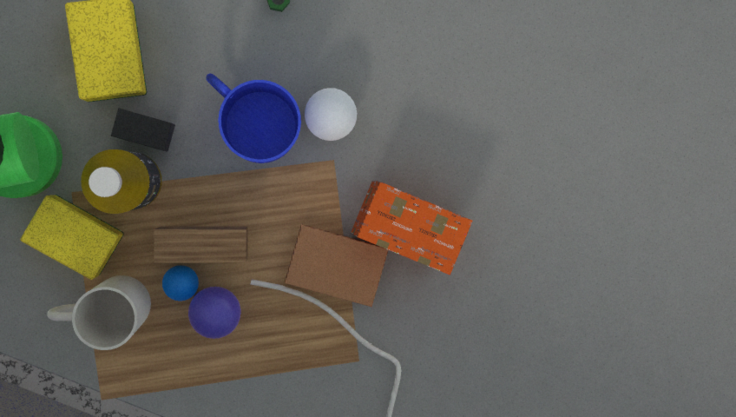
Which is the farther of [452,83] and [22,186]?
[452,83]

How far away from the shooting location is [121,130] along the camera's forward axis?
968mm

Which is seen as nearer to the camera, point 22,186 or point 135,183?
point 135,183

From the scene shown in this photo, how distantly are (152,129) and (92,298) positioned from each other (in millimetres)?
213

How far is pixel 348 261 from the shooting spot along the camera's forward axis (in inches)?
40.23

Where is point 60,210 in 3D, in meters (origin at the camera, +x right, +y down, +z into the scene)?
(-0.356, 0.003, 0.960)

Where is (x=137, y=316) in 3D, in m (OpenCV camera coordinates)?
(-0.254, 0.119, 0.915)

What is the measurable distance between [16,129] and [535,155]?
2.019 ft

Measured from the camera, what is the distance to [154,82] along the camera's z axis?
100.6 cm

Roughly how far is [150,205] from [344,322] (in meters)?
0.278

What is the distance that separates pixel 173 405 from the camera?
1.025 metres

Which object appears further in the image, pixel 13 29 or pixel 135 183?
pixel 13 29

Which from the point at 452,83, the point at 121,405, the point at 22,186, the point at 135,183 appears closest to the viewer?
the point at 135,183

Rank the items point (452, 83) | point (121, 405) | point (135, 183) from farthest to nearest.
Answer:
1. point (121, 405)
2. point (452, 83)
3. point (135, 183)

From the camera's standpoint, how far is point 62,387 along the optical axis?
5.403ft

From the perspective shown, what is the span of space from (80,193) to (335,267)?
32.1 cm

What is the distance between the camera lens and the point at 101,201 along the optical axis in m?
0.868

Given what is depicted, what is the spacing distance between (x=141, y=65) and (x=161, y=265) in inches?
9.53

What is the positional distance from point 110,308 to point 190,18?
0.365 meters

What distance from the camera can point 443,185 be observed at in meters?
1.053

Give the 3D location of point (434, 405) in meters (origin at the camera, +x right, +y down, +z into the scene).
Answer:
(0.085, 0.252, 1.063)

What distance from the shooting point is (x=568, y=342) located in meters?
1.080

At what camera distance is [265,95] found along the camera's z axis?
101.8cm
